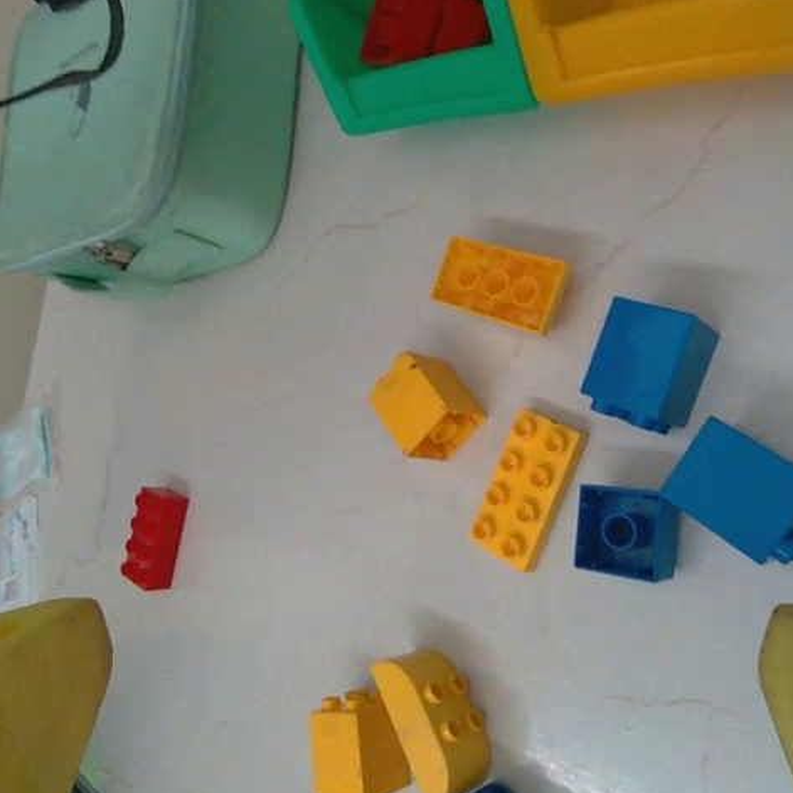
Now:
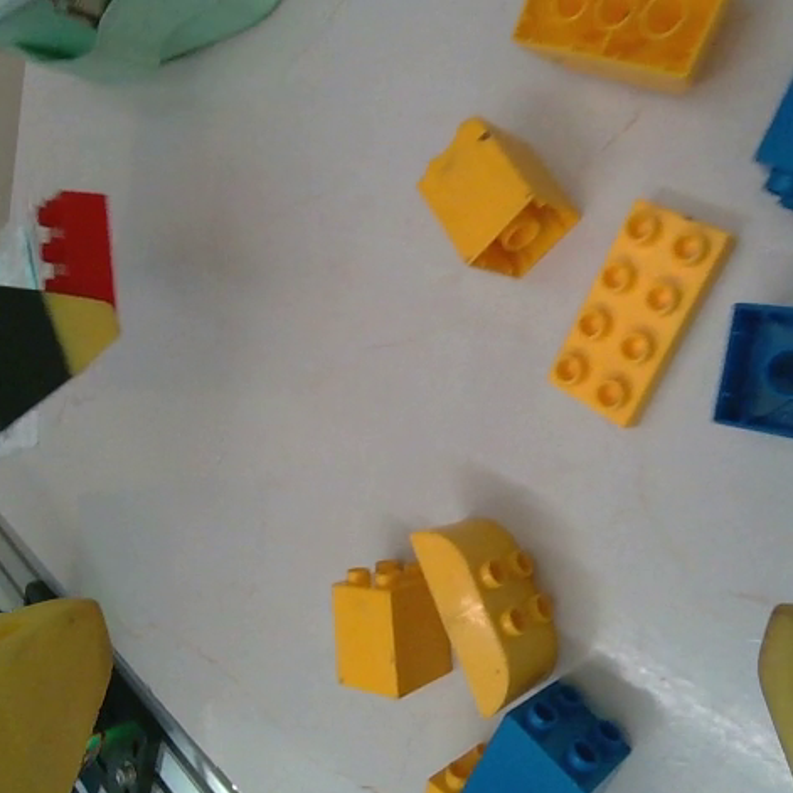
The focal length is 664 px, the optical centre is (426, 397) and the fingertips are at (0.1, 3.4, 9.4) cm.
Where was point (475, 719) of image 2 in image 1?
out of view
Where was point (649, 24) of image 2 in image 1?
[516, 296]
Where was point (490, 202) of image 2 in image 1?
[420, 412]
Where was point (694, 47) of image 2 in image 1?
[544, 314]
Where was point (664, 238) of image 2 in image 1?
[539, 435]
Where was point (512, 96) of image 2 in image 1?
[435, 330]
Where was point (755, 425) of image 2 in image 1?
[600, 568]
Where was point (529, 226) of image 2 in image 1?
[449, 426]
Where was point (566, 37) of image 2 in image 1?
[465, 300]
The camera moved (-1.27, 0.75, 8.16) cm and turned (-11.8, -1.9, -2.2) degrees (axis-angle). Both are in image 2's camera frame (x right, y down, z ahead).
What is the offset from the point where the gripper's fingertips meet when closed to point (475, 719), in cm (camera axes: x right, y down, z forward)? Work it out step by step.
In image 1: out of view, so can't triangulate
Depth by eye: about 24.9 cm
Right of the camera = (x - centre x) * depth / focal length = (475 - 426) * 24.9 / 664 = 1.8 cm
Down from the camera = (y - centre y) * depth / focal length = (719 - 397) * 24.9 / 664 = 12.1 cm
Offset = (right, down, depth) - fingertips = (1.8, 12.1, 24.9) - (0.1, 3.4, 9.4) = (1.7, 8.7, 15.5) cm
Would the fingertips close on that exact spot? no
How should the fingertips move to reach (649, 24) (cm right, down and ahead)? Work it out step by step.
In image 1: (516, 296)
Lens distortion: small
With the camera's turn undone = (516, 296) rotated by (11.8, 1.9, 2.2) degrees = (551, 153)
Parallax in y = 153 - 24 = 129 px
Pixels from centre = 153 - 397 = -244 px
Depth = (focal length * move down - pixels from centre * move ahead) / parallax = (664 * 0.75 - (-244) * 8.16) / 129 = (498 - (-1991.04)) / 129 = 2489.04 / 129 = 19.3 cm
Right of the camera: about 6.6 cm
Down from the camera: about -11.0 cm
Offset = (right, down, depth) - fingertips = (6.6, -11.0, 19.3) - (0.1, 3.4, 9.4) = (6.5, -14.4, 9.9) cm
Would the fingertips close on that exact spot? no
